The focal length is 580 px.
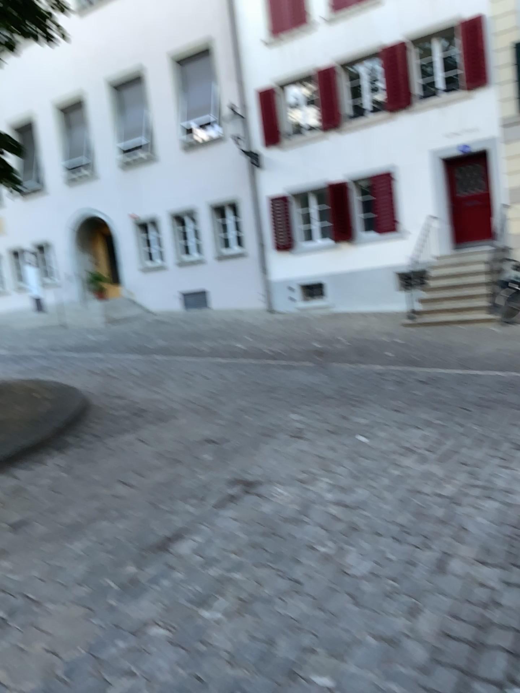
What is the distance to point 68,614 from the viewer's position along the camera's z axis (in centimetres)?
232

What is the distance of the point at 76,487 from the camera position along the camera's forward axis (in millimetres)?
3773

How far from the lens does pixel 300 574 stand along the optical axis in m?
2.52

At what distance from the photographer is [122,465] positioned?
164 inches

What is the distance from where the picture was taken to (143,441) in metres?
4.76

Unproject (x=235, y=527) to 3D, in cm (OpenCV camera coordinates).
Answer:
(-12, 99, 303)

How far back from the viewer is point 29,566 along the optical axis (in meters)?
2.76

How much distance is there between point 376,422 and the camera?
16.3 feet

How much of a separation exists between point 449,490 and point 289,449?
1.31m

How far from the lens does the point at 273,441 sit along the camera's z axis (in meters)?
4.59

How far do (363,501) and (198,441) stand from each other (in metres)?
1.77

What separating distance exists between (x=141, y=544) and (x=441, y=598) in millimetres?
1444

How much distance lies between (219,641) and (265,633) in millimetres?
169

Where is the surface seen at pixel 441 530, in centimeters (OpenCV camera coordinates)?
(90, 95, 287)

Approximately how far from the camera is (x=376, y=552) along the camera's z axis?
8.79 feet

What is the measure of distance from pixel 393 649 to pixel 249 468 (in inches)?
81.4

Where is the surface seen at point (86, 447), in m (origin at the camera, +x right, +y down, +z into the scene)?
(-1.39, 0.87, 4.69)
